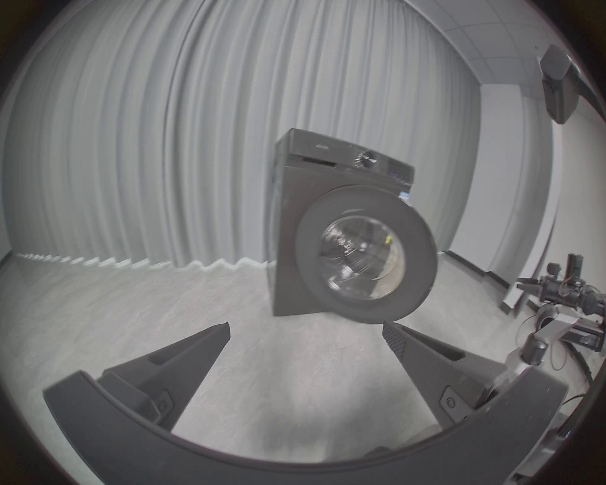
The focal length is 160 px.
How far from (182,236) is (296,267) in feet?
2.752

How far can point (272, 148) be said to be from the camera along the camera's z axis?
897mm

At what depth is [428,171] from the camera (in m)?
1.319

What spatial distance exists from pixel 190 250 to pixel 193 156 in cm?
63.5

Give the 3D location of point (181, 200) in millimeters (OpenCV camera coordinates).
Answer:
(-761, -261, 878)

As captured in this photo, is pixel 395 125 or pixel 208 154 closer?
pixel 208 154

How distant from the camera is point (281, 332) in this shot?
729 mm

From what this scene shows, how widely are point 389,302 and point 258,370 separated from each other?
1.838ft

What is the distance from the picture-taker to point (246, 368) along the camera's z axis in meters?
0.534

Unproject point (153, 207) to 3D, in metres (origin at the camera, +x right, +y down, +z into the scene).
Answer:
(-0.935, -0.216, 0.804)

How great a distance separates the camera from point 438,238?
1.836 meters

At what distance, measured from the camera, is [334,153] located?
512 mm

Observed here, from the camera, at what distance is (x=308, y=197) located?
566mm

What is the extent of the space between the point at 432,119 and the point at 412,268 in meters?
1.698

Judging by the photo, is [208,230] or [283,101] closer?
[283,101]

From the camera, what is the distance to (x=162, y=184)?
2.460 feet

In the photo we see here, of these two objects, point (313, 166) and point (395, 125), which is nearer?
point (313, 166)
